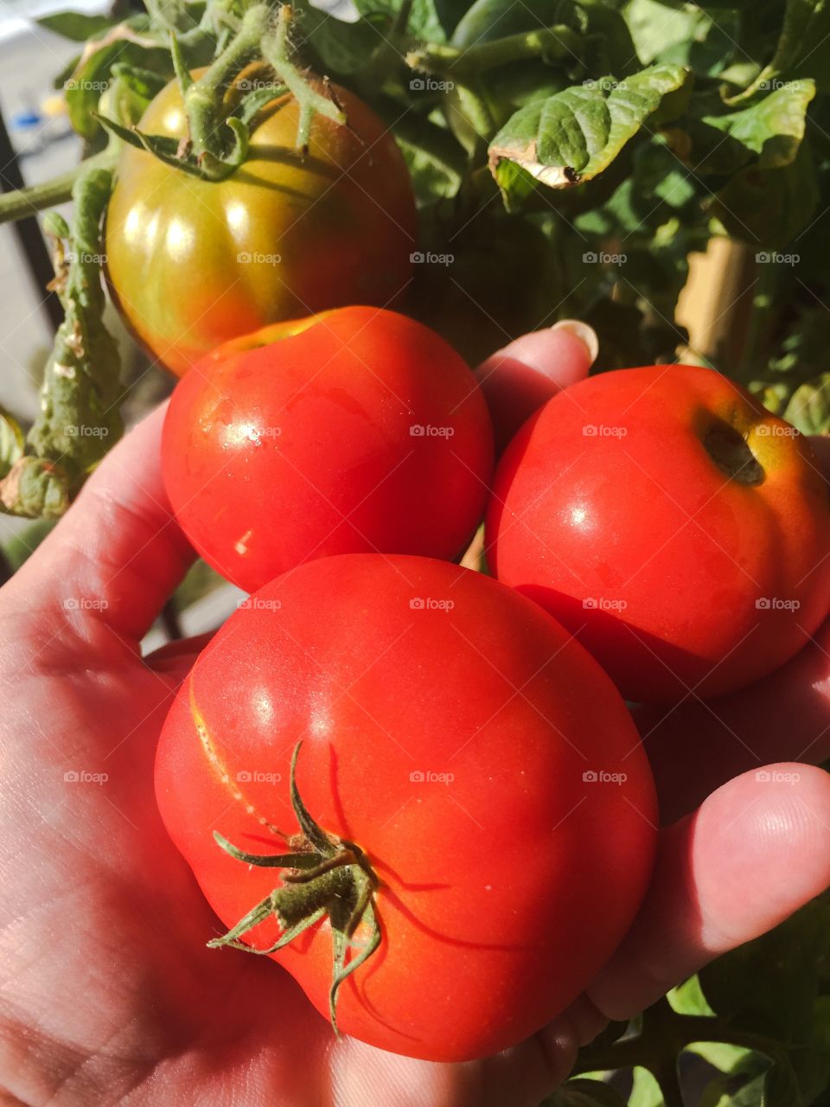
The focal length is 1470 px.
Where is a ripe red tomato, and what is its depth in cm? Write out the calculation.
Position in the image: (418, 794)
Edges: (245, 604), (585, 984)
Size in the image = sqrt((585 - 245)^2 + (984 - 604)^2) = 510 px
Actual size: about 7.2 cm
Distance from the camera = focal length * actual size / size in the image = 1470 * 7.2 / 510 = 20.8 cm
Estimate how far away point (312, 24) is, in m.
0.26
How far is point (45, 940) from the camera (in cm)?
23.3
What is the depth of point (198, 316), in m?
0.26
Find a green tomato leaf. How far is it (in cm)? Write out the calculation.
Position in the image: (577, 130)
Edges: (494, 176), (686, 70)
Size in the image = sqrt((686 - 494)^2 + (176 - 70)^2) = 219 px
Actual size: about 3.5 cm
Distance from the camera = focal length * actual size / size in the image = 1470 * 3.5 / 219 = 23.5 cm
